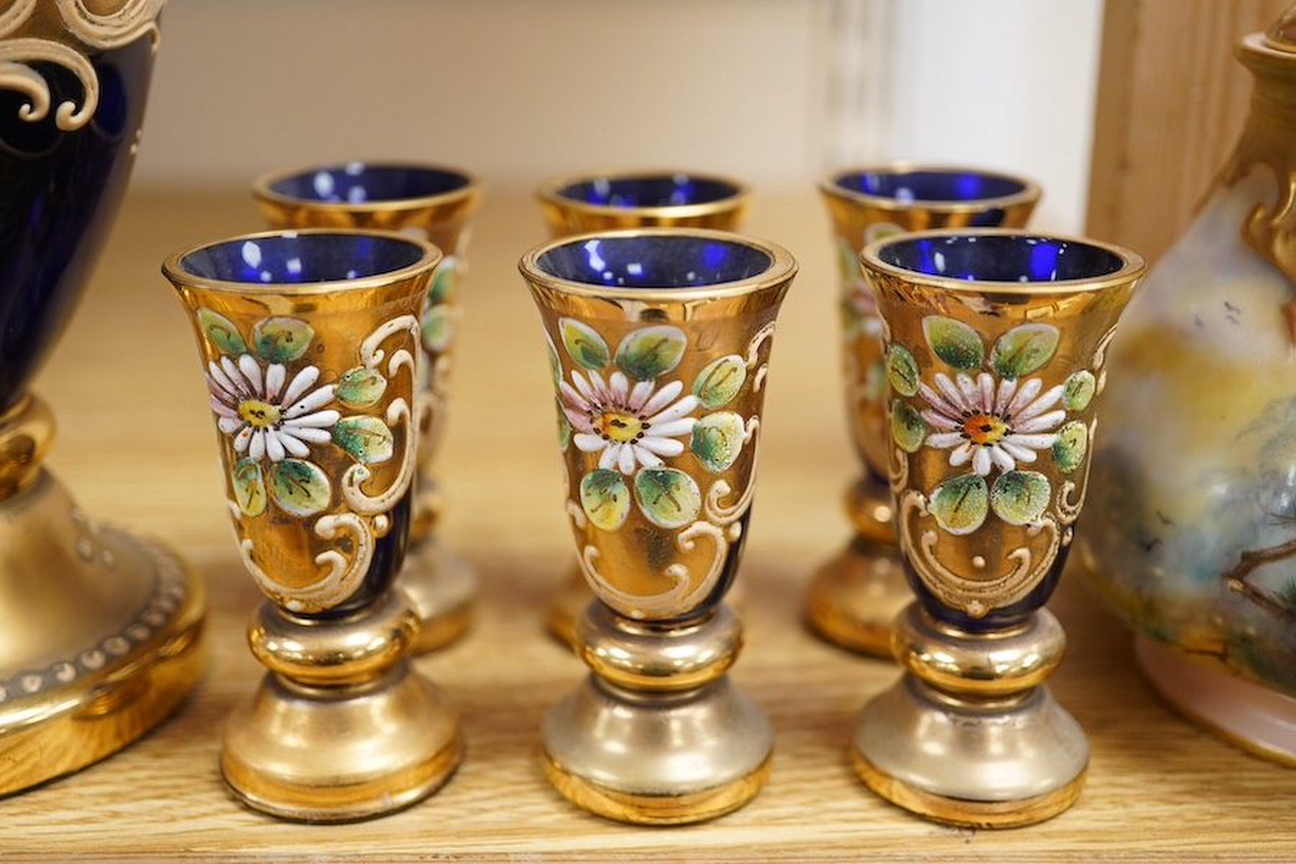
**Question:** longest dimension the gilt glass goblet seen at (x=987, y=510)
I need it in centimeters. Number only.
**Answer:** 10.5

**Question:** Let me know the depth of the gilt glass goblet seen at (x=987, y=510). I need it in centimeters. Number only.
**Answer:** 36.9

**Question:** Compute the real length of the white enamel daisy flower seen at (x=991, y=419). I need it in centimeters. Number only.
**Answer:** 2.4

